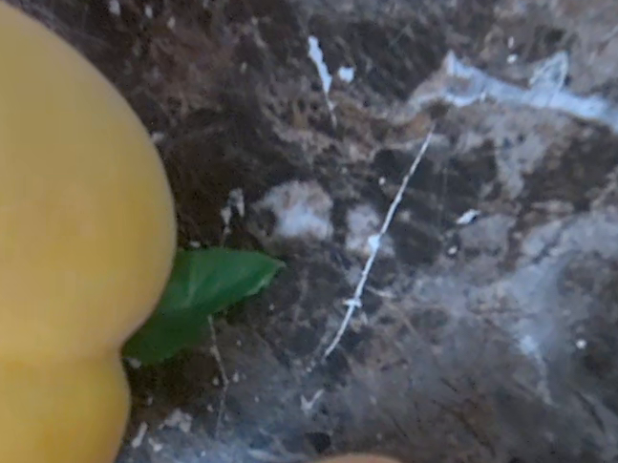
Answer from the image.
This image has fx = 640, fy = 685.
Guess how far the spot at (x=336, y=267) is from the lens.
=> 12.4 cm.
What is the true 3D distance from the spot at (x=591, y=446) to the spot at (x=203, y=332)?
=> 7.5 cm.
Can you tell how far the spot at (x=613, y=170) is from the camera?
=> 11.5 cm.
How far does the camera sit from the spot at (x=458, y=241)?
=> 12.0 cm.
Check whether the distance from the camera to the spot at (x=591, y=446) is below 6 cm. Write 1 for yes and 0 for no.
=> 0
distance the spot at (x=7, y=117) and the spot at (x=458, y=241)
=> 7.6 cm.
